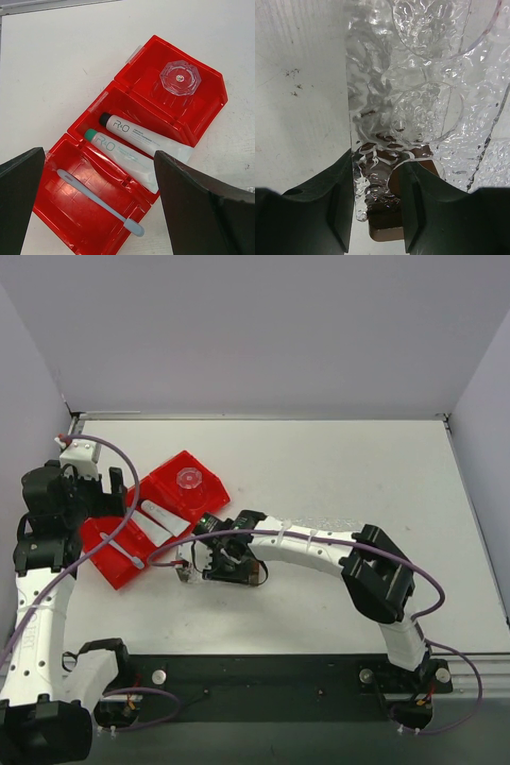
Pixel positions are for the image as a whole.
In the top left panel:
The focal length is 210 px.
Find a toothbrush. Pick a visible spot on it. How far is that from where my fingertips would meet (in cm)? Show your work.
Where the fingertips would meet: pixel (98, 154), depth ≈ 14.9 cm
Toothbrush: pixel (95, 199), depth ≈ 34.5 cm
Ahead = object depth - fingertip depth = 34.5 - 14.9 = 19.6 cm
Right of the fingertips ≈ -1.0 cm
Down from the fingertips ≈ 9.8 cm
Distance = √(ahead² + right² + down²) = √(19.6² + (-1.0)² + 9.8²) = 21.9 cm
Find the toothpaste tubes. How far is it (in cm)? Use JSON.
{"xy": [141, 139], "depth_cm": 35.3}
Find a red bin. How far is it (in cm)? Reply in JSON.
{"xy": [69, 223], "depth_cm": 34.5}
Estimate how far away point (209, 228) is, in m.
0.069
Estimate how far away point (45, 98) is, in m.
0.441
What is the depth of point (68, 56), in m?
0.469
